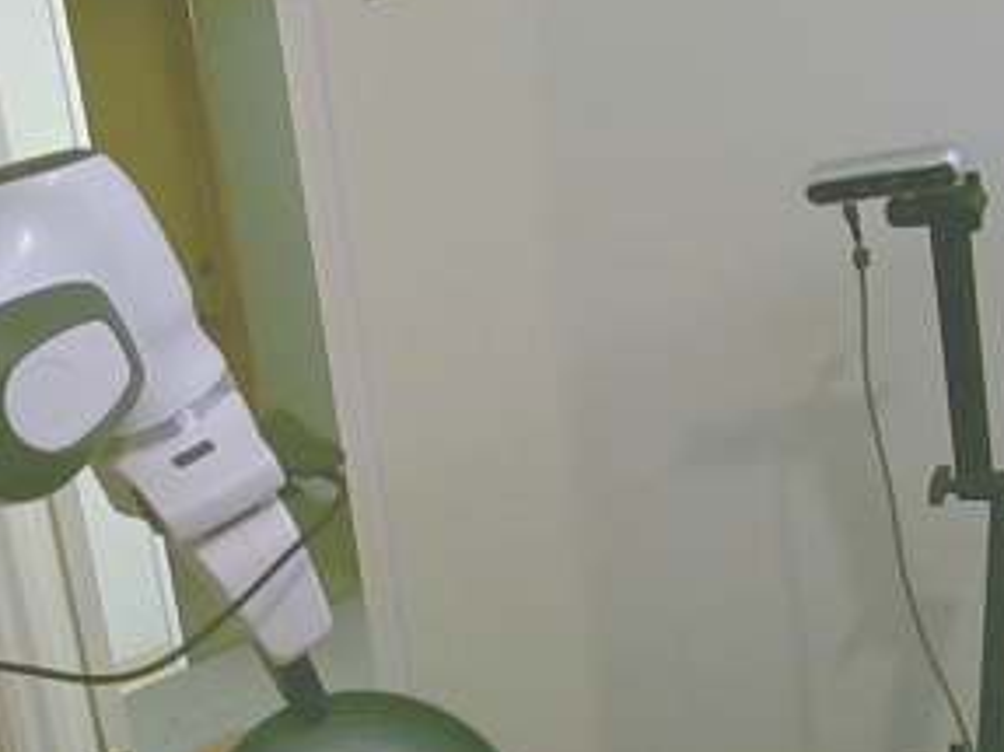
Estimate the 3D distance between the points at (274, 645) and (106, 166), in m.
0.24
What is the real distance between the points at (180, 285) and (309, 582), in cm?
15.9
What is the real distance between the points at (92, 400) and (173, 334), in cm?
7.1
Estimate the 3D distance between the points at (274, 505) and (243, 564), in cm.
3.4
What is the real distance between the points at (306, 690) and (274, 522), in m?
0.17
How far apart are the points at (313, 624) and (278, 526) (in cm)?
5.4
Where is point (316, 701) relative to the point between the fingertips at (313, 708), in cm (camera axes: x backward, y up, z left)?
1.1, 0.5, -0.3
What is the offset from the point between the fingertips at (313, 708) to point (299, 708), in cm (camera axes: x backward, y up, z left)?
1.5, 0.1, 0.7
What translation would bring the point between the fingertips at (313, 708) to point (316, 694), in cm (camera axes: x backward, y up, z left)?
1.4, 1.0, -0.3
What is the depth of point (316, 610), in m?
0.68
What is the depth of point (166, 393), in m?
0.67
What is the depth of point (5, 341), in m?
0.58
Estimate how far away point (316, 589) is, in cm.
67.9
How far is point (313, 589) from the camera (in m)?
0.68
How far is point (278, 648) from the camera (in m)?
0.68
